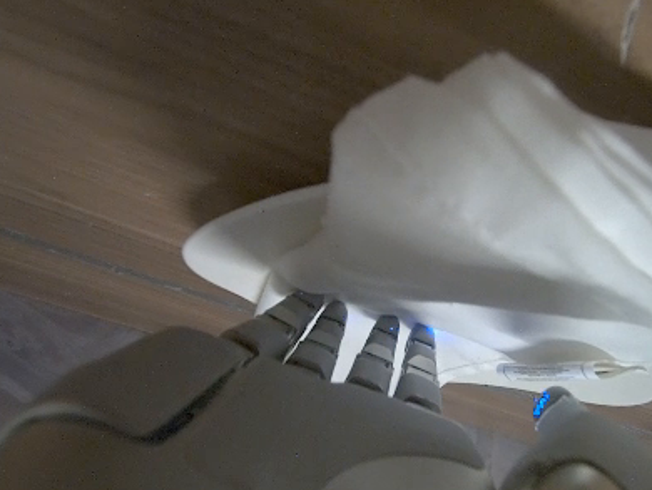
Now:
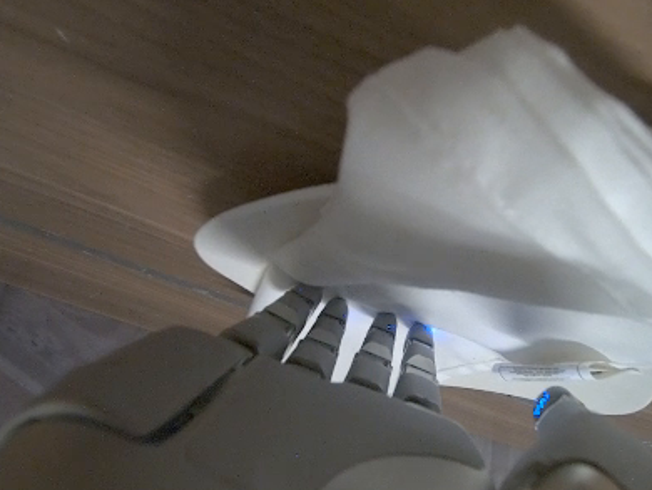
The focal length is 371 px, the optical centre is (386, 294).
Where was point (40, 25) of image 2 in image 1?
out of view
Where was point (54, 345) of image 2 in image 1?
[31, 344]
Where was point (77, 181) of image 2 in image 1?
[34, 180]
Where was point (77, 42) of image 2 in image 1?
[10, 39]
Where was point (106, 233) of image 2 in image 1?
[71, 231]
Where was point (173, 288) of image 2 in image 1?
[146, 285]
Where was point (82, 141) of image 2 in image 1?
[32, 140]
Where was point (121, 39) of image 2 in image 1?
[53, 36]
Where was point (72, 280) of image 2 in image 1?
[45, 278]
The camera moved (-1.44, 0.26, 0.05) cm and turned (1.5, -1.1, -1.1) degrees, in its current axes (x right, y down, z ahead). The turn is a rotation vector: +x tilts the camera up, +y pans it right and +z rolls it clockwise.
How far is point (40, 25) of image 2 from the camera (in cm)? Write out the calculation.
Match in image 1: out of view, so can't triangulate
Estimated depth ≈ 11.9 cm
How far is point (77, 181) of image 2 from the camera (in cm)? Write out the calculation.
Match in image 1: (34, 180)
Lens distortion: small, but non-square pixels can throw off triangulation
Estimated depth ≈ 20.1 cm
